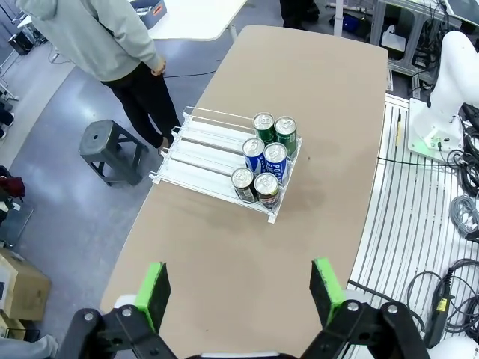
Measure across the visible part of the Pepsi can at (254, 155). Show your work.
True size ≈ 4.2 cm
Opposite edges: (244, 157), (263, 155)
Size in the image = √((263 - 244)² + (157 - 155)²) = 19 px
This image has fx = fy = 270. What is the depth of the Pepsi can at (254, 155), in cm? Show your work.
Depth = focal length · true size / size in the image = 270 · 4.2 / 19 = 59.7 cm
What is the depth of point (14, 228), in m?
1.930
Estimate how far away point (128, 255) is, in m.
0.702
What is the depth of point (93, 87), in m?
2.458
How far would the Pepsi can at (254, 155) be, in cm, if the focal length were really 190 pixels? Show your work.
Depth = focal length · true size / size in the image = 190 · 4.2 / 19 = 42.0 cm
